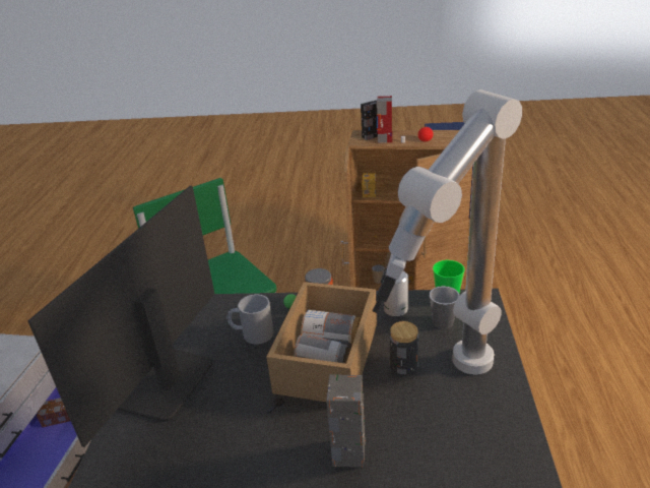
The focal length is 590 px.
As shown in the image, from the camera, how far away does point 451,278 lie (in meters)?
1.61

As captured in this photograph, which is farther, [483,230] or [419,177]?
[483,230]

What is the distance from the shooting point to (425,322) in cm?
161.4

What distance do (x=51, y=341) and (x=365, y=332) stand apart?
2.330ft

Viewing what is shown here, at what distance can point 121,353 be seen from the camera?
1.30m

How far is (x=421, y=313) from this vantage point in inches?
64.89

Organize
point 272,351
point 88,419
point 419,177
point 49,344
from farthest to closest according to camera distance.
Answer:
point 272,351
point 88,419
point 49,344
point 419,177

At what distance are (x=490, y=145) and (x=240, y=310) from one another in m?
0.77

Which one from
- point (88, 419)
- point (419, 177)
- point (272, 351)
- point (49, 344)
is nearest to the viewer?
point (419, 177)

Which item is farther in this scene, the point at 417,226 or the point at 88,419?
the point at 88,419

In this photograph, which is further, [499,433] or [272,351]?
[272,351]

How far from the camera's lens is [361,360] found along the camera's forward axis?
1.44 m

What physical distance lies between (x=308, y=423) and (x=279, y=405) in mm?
89

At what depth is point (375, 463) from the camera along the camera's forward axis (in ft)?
4.08

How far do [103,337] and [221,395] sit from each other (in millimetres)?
342

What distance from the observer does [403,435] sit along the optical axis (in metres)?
1.30

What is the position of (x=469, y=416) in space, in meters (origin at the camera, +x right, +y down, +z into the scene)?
(0.328, 0.390, 1.331)

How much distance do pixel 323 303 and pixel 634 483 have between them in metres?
1.47

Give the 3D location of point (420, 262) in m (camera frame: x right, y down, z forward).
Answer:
(0.476, 0.093, 2.918)

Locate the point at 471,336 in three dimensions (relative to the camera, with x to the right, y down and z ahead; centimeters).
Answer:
(34.9, 21.9, 139.9)

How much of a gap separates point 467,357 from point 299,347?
0.41 metres

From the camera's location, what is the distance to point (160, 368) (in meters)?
1.41

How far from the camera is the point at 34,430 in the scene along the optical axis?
2.33 meters
